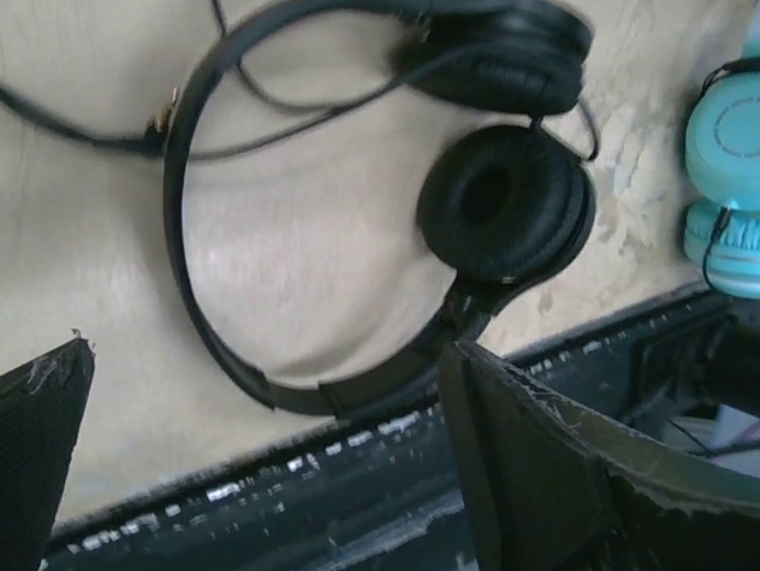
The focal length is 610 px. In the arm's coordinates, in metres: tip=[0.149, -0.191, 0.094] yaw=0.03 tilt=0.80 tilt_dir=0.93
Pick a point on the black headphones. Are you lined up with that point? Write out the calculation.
Black headphones: at (490, 53)
Spot straight below the gripper: (155, 271)
Error right in the picture ≈ 0.105 m
Error up in the picture ≈ 0.078 m
Picture right, in the arm's axes = (cos(yaw), sin(yaw)) = (cos(0.03), sin(0.03)) = (1.000, 0.030)
Picture up, in the arm's axes = (-sin(yaw), cos(yaw)) = (-0.030, 1.000)
Move = error right * picture right + error up * picture up = 0.105 * (1.000, 0.030) + 0.078 * (-0.030, 1.000) = (0.103, 0.081) m
Target = tip + move = (0.149, -0.191) + (0.103, 0.081) = (0.252, -0.110) m
Distance to move = sqrt(0.103^2 + 0.081^2) = 0.131 m
Lined up (within 0.02 m)? 0.131 >= 0.02, so no
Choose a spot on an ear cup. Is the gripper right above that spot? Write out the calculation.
Ear cup: at (503, 194)
Spot straight below the gripper: (155, 271)
Error right in the picture ≈ 0.133 m
Error up in the picture ≈ 0.024 m
Picture right, in the arm's axes = (cos(yaw), sin(yaw)) = (cos(0.03), sin(0.03)) = (1.000, 0.030)
Picture up, in the arm's axes = (-sin(yaw), cos(yaw)) = (-0.030, 1.000)
Move = error right * picture right + error up * picture up = 0.133 * (1.000, 0.030) + 0.024 * (-0.030, 1.000) = (0.132, 0.028) m
Target = tip + move = (0.149, -0.191) + (0.132, 0.028) = (0.281, -0.163) m
Distance to move = sqrt(0.132^2 + 0.028^2) = 0.135 m
Lined up (within 0.02 m)? 0.135 >= 0.02, so no
